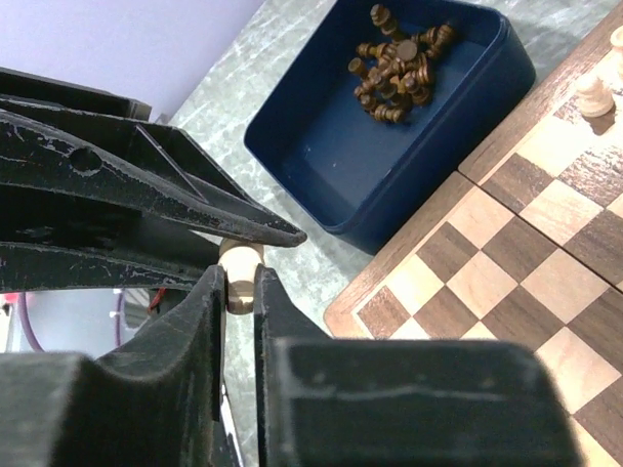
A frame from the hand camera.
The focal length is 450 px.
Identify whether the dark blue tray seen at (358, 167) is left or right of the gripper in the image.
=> Right.
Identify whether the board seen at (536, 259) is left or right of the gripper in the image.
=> Right.
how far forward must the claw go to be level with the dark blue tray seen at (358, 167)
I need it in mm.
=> 209 millimeters.
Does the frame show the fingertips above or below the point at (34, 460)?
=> Above.
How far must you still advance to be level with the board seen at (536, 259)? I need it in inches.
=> 2.4 inches.
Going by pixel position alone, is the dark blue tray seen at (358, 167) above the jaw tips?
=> Yes.
